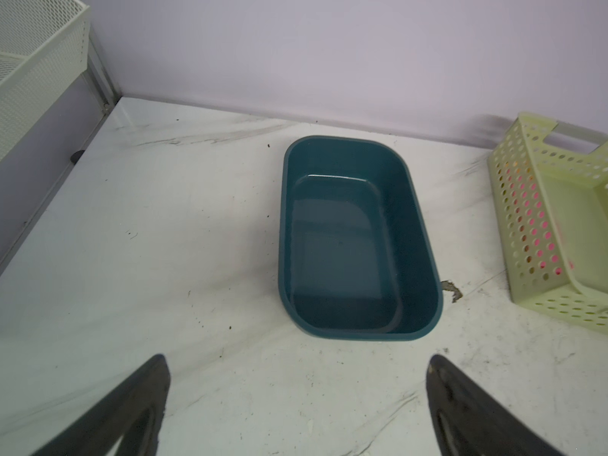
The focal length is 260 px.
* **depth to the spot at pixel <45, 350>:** 0.250 m
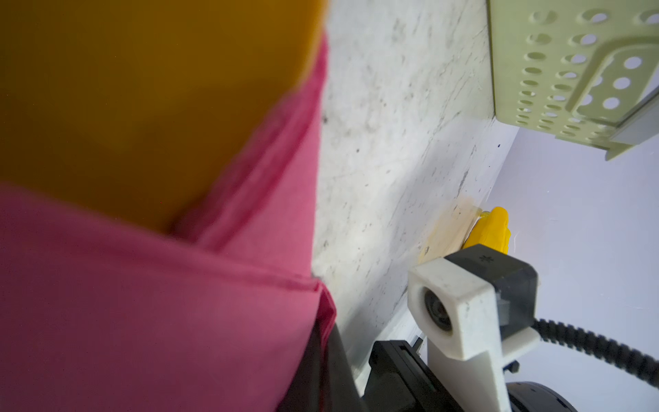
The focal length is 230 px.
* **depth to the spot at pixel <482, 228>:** 0.428 m
